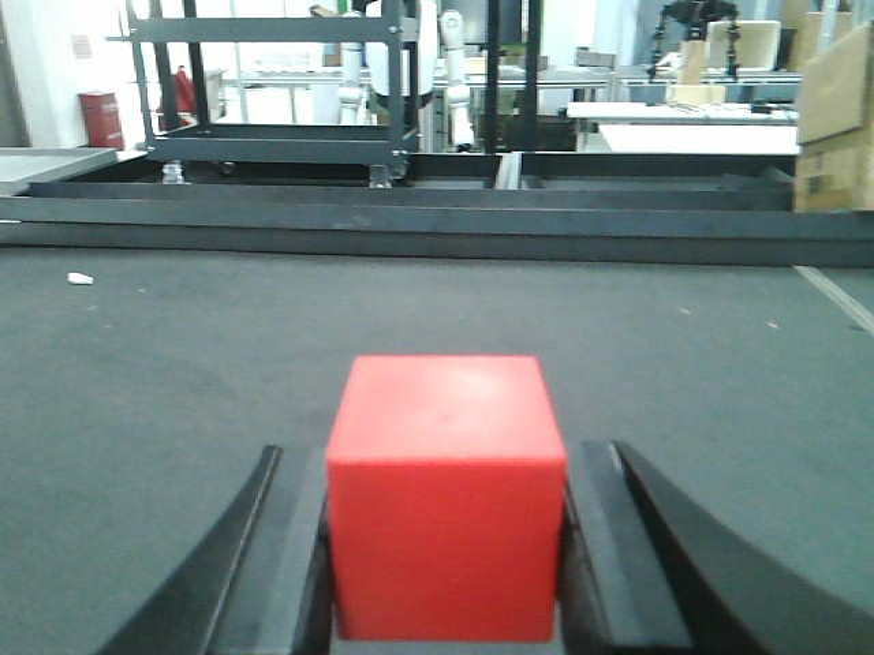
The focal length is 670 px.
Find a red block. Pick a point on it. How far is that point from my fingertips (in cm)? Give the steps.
Where the fingertips would meet: at (437, 473), depth: about 12.0 cm
Red block: at (447, 460), depth: about 9.3 cm
Ahead = object depth - fingertip depth = 9.3 - 12.0 = -2.7 cm
Right of the fingertips: about 0.1 cm
Down from the fingertips: about -0.9 cm
Total distance = sqrt(ahead^2 + right^2 + down^2) = sqrt((-2.7)^2 + 0.1^2 + (-0.9)^2) = 2.8 cm
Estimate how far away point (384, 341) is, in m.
0.763
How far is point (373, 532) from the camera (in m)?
0.098
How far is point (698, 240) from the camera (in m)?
0.948
